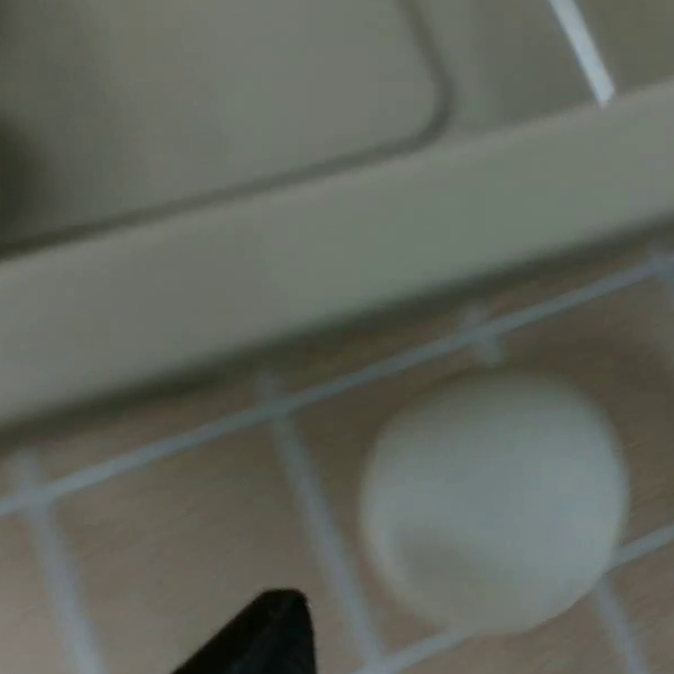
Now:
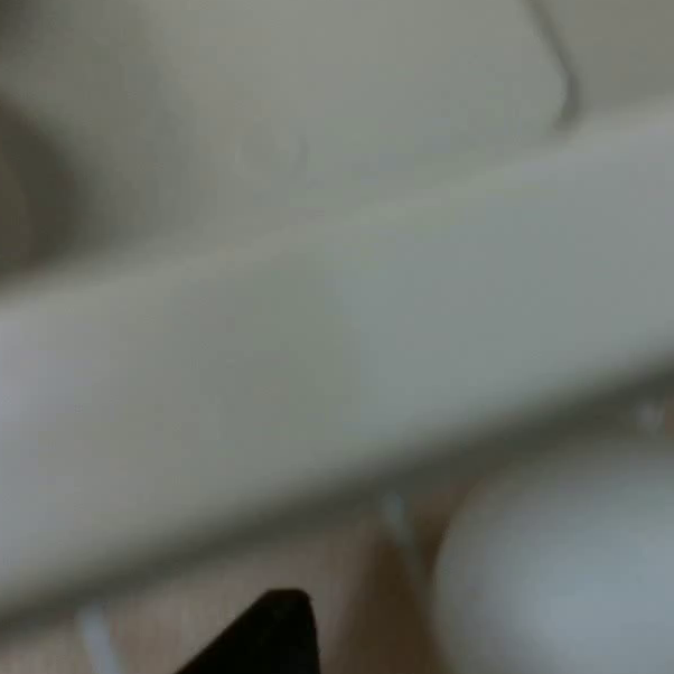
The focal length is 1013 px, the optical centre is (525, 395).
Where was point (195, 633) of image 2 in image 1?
[122, 518]
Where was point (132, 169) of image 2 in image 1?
[72, 155]
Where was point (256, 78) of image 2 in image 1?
[176, 82]
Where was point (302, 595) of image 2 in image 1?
on the gripper
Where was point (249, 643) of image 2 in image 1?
on the gripper
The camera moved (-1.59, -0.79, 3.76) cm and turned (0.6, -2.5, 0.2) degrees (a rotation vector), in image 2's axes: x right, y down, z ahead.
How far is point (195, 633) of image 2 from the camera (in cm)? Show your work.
In image 1: (122, 518)
Lens distortion: small
Without the rotation = (122, 518) rotated by (-0.6, 2.5, -0.2) degrees = (172, 528)
Disparity in y = 528 − 633 = -105 px
Pixels from centre = 528 − 395 = 133 px
Depth = (focal length × move down − pixels from centre × move ahead) ÷ disparity = (1013 × (-0.79) − 133 × 3.76) ÷ (-105) = (-800.27 − 500.08) ÷ (-105) = -1300.35 ÷ (-105) = 12.4 cm
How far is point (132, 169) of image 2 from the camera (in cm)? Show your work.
In image 1: (72, 155)
Lens distortion: small
Without the rotation = (72, 155) rotated by (-0.6, 2.5, -0.2) degrees = (124, 172)
Disparity in x = 124 − 132 = -8 px, too small to triangulate
Estimated depth ≈ 14.4 cm
